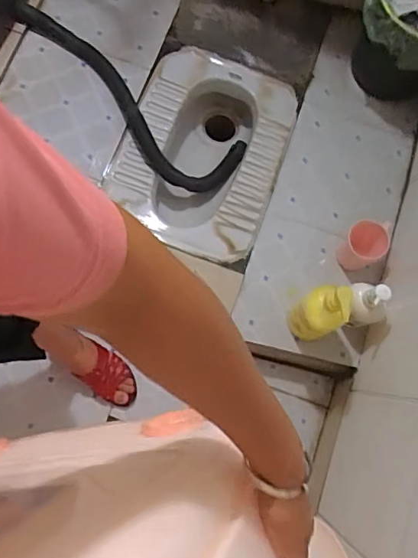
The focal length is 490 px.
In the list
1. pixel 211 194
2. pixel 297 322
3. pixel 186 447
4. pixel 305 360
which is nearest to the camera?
pixel 186 447

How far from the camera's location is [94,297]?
0.745 feet

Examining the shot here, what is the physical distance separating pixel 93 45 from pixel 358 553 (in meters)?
1.15

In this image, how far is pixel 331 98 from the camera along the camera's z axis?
3.765 ft

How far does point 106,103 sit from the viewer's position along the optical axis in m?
1.15

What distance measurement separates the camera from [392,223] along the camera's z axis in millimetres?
1066

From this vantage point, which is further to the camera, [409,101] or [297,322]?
[409,101]

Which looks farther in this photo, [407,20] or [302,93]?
[302,93]

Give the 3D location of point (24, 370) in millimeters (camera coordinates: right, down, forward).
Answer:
(-407, 201, 1111)

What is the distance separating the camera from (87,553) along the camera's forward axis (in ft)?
0.86

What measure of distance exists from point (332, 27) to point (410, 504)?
1.08 m

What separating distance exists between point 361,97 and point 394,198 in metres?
0.26

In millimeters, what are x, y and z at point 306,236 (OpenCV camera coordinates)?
(218, -94, 1078)

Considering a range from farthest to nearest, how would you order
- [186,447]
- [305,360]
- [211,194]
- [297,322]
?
[211,194] → [305,360] → [297,322] → [186,447]

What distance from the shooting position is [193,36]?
1.26 metres

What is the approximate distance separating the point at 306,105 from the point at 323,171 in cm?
16.4

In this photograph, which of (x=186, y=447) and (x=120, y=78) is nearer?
(x=186, y=447)

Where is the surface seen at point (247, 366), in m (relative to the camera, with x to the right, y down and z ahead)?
(0.025, 0.055, 0.308)

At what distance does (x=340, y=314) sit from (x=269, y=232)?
290 millimetres

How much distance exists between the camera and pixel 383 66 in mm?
1051

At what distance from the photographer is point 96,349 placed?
3.515ft

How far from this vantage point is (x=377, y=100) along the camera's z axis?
3.747 feet

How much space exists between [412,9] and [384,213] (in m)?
0.41
